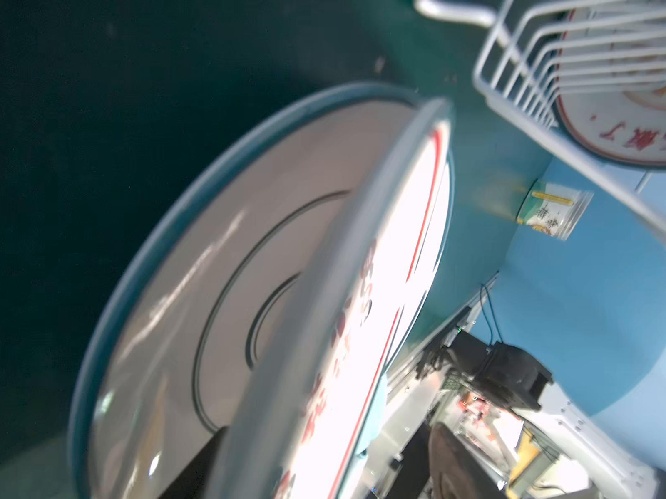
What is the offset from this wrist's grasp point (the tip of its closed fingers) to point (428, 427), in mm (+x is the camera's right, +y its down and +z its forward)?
(317, 492, 789)

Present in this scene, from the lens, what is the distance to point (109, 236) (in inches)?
2.70

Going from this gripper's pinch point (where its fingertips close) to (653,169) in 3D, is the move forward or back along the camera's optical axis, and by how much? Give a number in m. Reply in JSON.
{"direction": "forward", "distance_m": 0.112}

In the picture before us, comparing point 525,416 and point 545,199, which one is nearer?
point 525,416

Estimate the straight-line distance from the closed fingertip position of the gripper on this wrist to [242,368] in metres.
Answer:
0.05

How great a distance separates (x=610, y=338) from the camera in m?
0.60

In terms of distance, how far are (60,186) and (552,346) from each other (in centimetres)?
89.0

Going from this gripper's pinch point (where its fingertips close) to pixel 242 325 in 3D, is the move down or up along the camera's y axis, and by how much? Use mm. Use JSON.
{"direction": "up", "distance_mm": 32}

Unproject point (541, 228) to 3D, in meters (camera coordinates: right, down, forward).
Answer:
(0.388, -0.033, 0.528)

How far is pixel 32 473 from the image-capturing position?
74mm

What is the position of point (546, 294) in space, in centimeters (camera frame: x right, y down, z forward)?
(51.2, 10.3, 66.5)

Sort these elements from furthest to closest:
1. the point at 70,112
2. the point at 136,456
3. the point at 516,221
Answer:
the point at 516,221
the point at 136,456
the point at 70,112

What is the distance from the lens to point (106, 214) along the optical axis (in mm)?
66

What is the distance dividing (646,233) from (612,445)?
0.38 meters

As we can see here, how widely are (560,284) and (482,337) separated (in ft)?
0.75

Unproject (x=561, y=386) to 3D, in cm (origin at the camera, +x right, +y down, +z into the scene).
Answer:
(57.4, 32.1, 67.3)

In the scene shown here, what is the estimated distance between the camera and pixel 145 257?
0.07m

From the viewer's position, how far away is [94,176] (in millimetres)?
62

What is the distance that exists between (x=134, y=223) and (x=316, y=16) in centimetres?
7.3

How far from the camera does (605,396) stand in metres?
0.62

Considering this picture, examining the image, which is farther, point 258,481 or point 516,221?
point 516,221

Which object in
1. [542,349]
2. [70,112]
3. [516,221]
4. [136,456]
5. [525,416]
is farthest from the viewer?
[542,349]

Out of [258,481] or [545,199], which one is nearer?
[258,481]

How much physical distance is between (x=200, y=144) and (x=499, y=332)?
862 millimetres

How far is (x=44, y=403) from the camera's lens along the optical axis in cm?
7.1

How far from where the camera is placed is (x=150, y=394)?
0.08 metres

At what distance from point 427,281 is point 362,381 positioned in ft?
0.35
